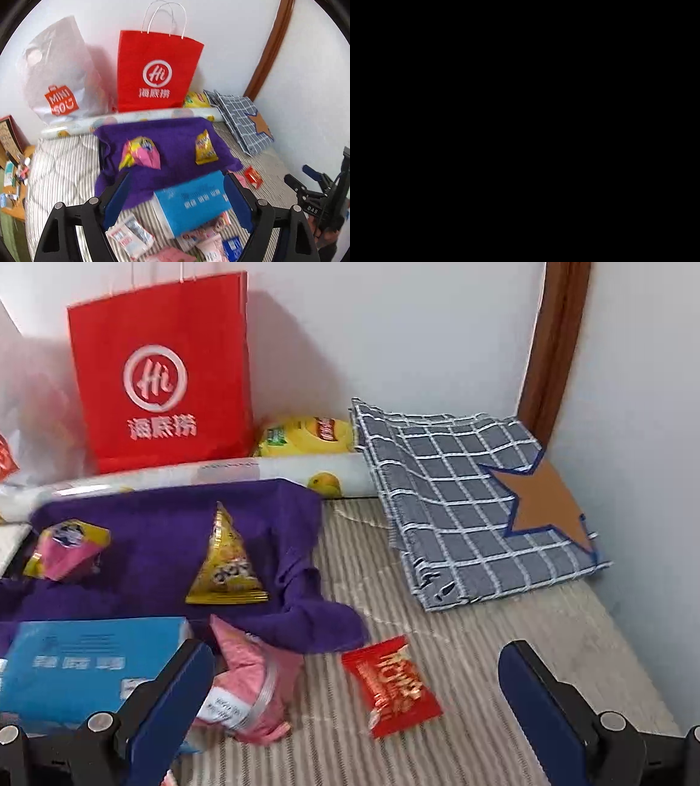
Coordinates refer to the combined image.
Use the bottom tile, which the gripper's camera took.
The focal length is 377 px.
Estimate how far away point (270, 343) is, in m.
0.474
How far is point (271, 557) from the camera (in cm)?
35.9
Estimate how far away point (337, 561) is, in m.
0.382
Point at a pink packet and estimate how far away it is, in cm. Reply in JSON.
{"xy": [253, 683], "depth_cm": 21.4}
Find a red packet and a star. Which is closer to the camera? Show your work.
Red packet: at (393, 683), depth ~ 25.2 cm
Star: at (540, 499), depth ~ 43.3 cm
Depths: 25.2 < 43.3
Closer: red packet
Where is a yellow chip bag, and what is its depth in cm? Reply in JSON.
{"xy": [308, 435], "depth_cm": 50.3}
